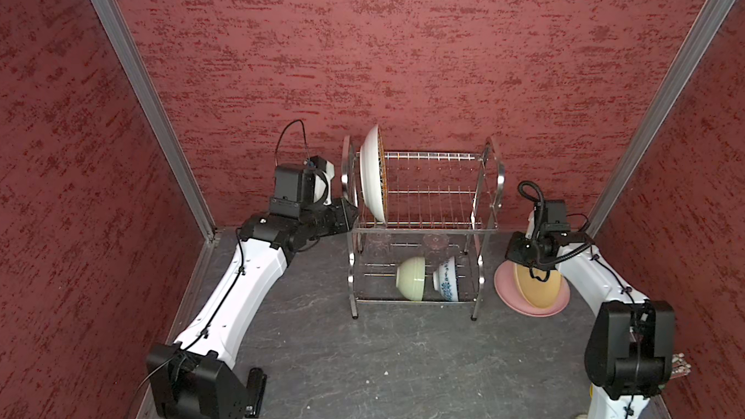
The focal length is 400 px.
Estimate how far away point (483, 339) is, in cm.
100.3
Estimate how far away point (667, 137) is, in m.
0.94
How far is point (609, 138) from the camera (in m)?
1.02
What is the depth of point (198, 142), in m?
1.03
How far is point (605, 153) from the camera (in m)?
1.06
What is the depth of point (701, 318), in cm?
83.6
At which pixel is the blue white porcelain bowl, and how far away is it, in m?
(445, 280), 0.946 m
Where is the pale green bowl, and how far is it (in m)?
(410, 277), 0.948 m
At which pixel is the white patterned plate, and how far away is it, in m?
(370, 159), 0.749 m
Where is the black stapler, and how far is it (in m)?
(257, 378), 0.905 m
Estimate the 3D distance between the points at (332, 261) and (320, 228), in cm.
46.0
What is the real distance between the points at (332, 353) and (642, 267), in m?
0.82
